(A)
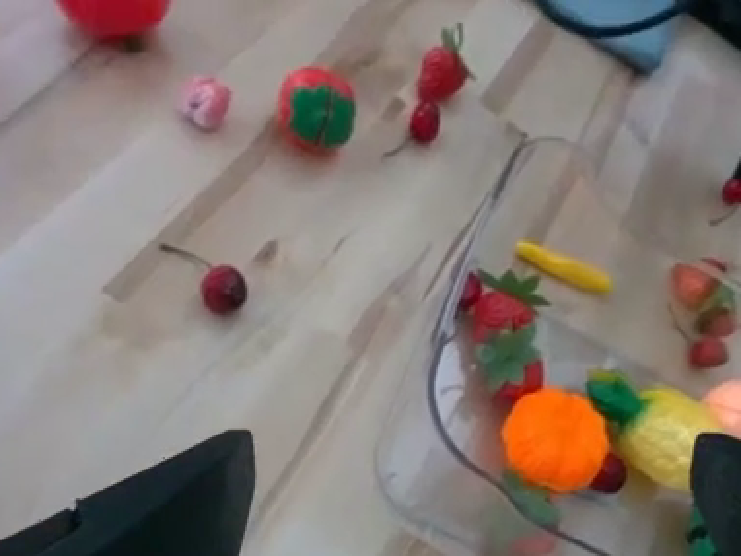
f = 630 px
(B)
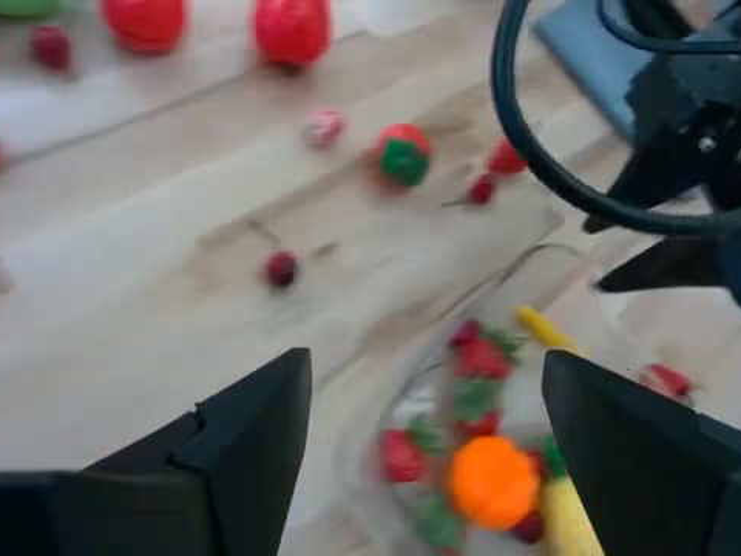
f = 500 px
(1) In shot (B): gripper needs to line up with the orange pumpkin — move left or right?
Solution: right
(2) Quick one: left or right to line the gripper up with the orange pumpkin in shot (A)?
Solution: right
